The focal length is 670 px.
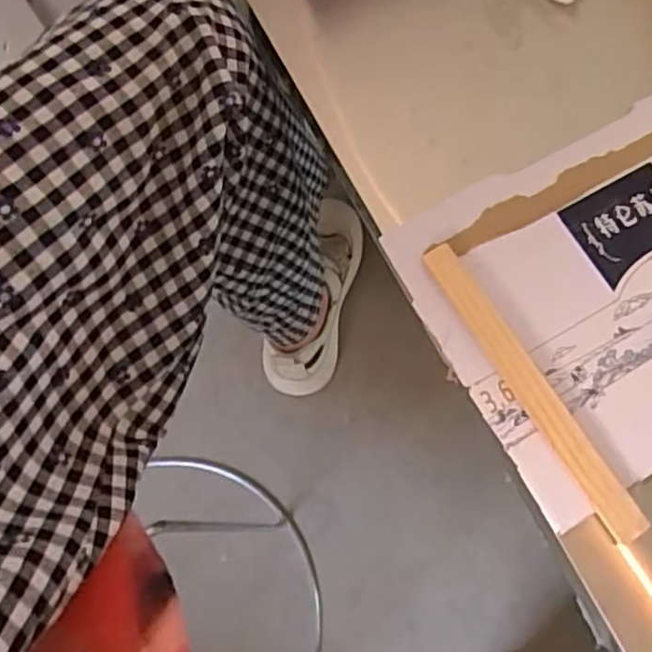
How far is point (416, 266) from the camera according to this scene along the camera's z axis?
1.215ft

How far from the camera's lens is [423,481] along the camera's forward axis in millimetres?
790

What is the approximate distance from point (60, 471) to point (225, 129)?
0.204m

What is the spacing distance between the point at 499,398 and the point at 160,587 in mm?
200

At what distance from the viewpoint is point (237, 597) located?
78.8 cm

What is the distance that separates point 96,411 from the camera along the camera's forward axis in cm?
41.5

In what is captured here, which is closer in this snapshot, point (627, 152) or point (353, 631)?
point (627, 152)

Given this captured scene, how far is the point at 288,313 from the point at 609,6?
1.263 ft

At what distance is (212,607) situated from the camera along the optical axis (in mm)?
785

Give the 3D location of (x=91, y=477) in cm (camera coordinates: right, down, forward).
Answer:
(-12.3, 7.8, 38.9)

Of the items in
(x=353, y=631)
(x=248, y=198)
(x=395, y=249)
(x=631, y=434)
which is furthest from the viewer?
(x=353, y=631)

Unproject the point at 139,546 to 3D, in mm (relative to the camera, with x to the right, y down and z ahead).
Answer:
(-95, 113, 382)

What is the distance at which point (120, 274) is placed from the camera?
40.1 centimetres

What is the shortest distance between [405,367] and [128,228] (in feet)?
1.572

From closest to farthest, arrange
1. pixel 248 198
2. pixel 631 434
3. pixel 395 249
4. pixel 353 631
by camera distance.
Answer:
pixel 631 434 < pixel 395 249 < pixel 248 198 < pixel 353 631

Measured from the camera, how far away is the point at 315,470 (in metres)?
0.812

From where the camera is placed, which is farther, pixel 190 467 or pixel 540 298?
pixel 190 467

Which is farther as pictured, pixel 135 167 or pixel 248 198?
pixel 248 198

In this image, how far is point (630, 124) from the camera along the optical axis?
1.291 ft

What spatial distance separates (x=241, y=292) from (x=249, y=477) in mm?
342

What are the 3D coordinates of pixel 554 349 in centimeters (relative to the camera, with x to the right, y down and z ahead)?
(12.4, 1.3, 35.6)

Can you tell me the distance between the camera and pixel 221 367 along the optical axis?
2.735 ft

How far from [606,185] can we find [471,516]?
0.490m
